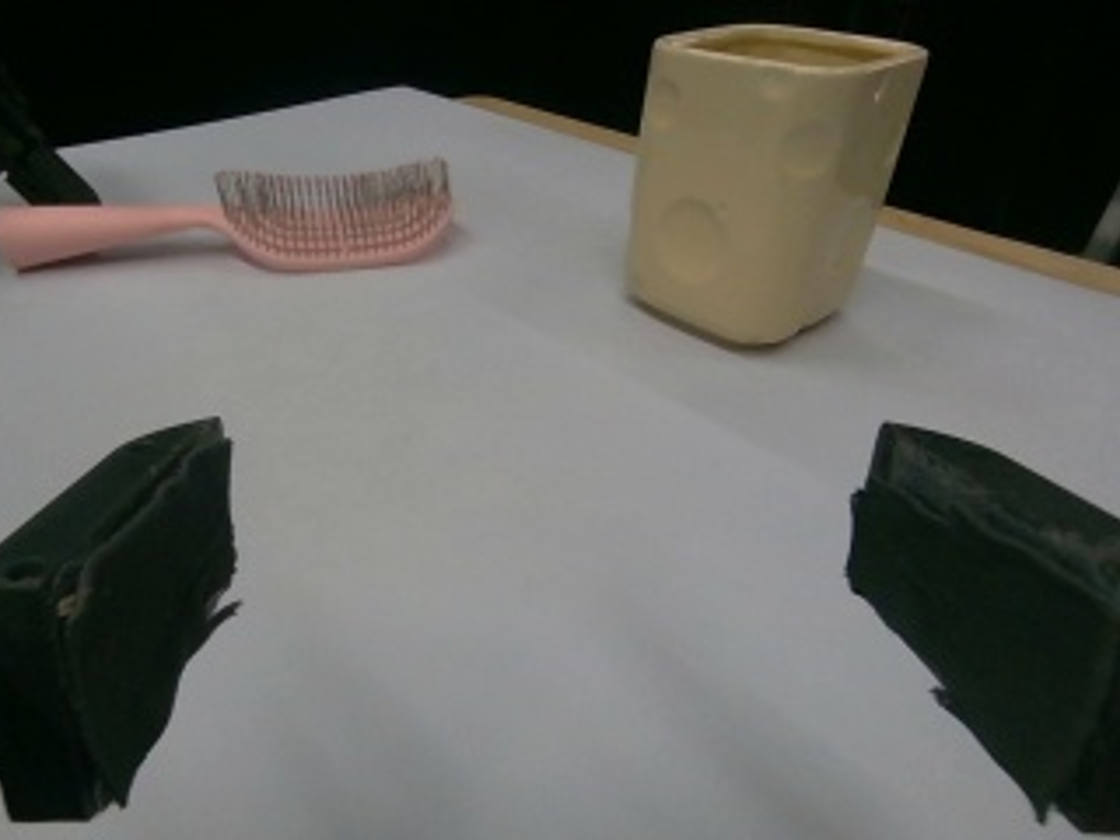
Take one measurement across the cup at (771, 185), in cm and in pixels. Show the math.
Actual span ~ 9.5 cm
Opposite edges: (638, 165), (880, 202)
Span in pixels = sqrt((880 - 638)**2 + (202 - 165)**2) = 245 px
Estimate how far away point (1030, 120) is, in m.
1.471
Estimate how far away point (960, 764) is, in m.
0.168
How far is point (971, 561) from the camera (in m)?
0.076
